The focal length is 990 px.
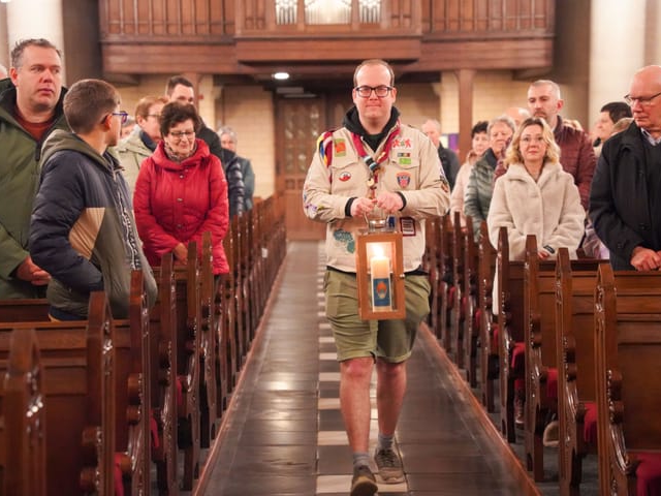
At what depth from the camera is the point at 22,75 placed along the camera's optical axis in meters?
3.93

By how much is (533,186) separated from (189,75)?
11.0 meters

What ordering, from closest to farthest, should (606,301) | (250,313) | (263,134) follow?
1. (606,301)
2. (250,313)
3. (263,134)

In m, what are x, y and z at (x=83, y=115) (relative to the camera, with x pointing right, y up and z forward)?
(-0.85, 0.46, 3.42)

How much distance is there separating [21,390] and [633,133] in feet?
11.0

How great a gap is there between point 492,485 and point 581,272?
3.38ft

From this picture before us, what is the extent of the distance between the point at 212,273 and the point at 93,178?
1498 millimetres

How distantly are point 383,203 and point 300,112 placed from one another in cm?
1502

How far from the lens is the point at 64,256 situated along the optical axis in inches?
131

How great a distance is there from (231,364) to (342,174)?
105 inches

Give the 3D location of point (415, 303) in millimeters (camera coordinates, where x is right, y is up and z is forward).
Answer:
(351, -228, 4087)

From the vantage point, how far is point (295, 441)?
514 cm

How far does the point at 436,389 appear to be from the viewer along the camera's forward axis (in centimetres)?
635

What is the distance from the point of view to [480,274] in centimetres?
579

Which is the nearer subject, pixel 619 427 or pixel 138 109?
pixel 619 427

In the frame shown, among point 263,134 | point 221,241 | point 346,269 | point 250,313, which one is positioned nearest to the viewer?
point 346,269

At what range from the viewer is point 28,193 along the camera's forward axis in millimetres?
4056

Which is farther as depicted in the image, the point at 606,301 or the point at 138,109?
the point at 138,109

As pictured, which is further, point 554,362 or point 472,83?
point 472,83

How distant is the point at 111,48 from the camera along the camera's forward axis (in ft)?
50.0

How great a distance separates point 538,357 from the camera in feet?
13.7

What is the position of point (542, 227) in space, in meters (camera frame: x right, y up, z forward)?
(1.13, 0.11, 5.28)

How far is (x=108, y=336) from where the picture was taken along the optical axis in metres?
2.63
